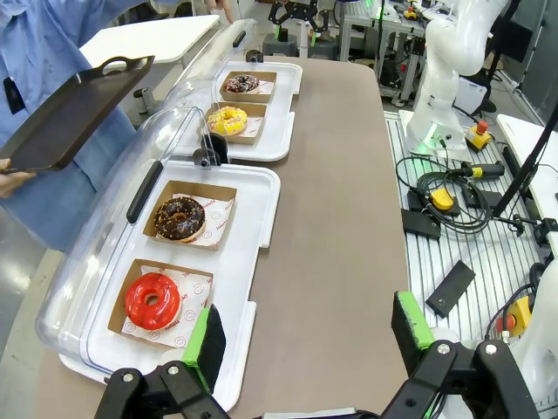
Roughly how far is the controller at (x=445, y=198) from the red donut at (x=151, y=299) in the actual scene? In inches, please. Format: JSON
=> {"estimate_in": 28.8}
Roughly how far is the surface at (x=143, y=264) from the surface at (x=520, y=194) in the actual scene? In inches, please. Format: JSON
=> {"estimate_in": 42.3}
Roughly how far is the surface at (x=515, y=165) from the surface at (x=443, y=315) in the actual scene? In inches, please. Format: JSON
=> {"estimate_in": 27.6}
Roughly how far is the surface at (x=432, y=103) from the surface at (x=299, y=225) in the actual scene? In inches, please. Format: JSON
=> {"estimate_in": 23.9}
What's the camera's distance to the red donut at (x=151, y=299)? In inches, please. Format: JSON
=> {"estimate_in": 17.8}
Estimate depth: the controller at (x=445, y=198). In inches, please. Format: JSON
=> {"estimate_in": 29.9}
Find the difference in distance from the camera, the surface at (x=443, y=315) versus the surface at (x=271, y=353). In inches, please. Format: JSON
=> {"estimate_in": 6.4}
